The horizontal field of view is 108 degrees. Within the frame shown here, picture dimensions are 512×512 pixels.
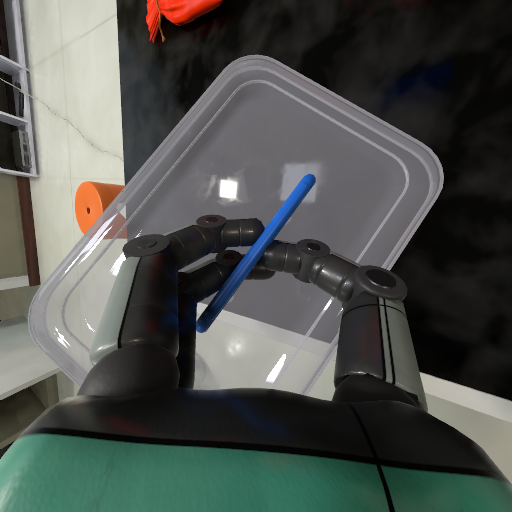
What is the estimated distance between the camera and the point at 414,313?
0.192 metres

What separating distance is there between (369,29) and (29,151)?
2.476 m

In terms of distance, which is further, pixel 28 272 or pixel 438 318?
pixel 28 272

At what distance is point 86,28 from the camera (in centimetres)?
105.9

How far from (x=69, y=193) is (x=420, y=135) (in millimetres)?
2004

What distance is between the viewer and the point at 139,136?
0.349m

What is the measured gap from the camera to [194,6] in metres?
0.245

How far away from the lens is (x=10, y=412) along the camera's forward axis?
1.953 m

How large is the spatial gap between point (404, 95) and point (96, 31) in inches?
67.94

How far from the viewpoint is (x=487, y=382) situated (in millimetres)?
173

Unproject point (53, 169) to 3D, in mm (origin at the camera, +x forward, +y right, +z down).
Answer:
(1454, -1603, -685)

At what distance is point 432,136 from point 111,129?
1479mm

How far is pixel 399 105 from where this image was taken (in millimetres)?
179

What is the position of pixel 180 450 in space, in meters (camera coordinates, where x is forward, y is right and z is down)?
(0.024, -0.010, 0.026)

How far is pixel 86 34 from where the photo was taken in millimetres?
1066

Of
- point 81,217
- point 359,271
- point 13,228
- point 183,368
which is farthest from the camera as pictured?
point 13,228

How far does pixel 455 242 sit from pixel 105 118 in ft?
5.285

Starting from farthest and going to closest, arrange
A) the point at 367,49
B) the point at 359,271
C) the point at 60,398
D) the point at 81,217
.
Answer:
the point at 60,398
the point at 81,217
the point at 367,49
the point at 359,271

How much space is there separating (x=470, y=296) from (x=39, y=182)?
262.3 centimetres

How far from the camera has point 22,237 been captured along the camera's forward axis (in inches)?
68.14

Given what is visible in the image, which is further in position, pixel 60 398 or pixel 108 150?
pixel 60 398

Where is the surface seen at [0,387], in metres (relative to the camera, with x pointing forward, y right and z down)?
(1.398, -1.945, 1.001)

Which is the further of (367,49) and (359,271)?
(367,49)
